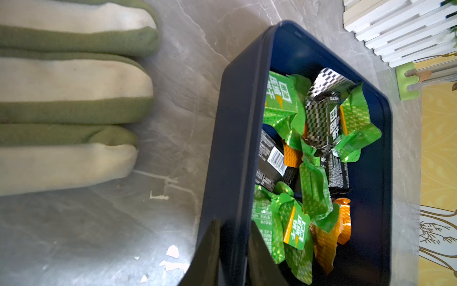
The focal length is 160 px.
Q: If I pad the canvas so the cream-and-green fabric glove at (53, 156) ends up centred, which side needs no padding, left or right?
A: Right
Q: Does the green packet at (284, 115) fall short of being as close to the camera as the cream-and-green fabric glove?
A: Yes
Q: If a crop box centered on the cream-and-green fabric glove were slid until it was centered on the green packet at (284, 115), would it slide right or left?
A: Right
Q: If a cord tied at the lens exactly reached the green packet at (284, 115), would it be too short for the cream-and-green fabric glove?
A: No
